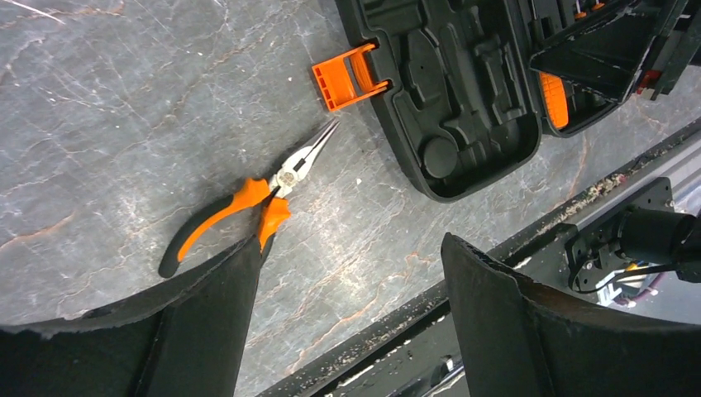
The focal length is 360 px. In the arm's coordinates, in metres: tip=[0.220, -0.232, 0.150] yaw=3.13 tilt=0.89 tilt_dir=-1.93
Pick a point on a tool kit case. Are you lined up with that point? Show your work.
Tool kit case: pixel (463, 103)
Where the gripper would land if lowered vertically: (288, 215)
Gap right in the picture ~ 0.159 m
Gap up in the picture ~ 0.093 m
Picture right, in the arm's axes = (cos(yaw), sin(yaw)) = (cos(3.13), sin(3.13)) = (-1.000, 0.012)
Picture up, in the arm's axes = (-sin(yaw), cos(yaw)) = (-0.012, -1.000)
Move = gap right * picture right + gap up * picture up = 0.159 * (-1.000, 0.012) + 0.093 * (-0.012, -1.000) = (-0.160, -0.091) m
New position = tip + move = (0.220, -0.232) + (-0.160, -0.091) = (0.060, -0.323) m
Length of the move = sqrt((-0.160)**2 + (-0.091)**2) = 0.184 m
Lined up (within 0.02 m)? 0.184 >= 0.02, so no
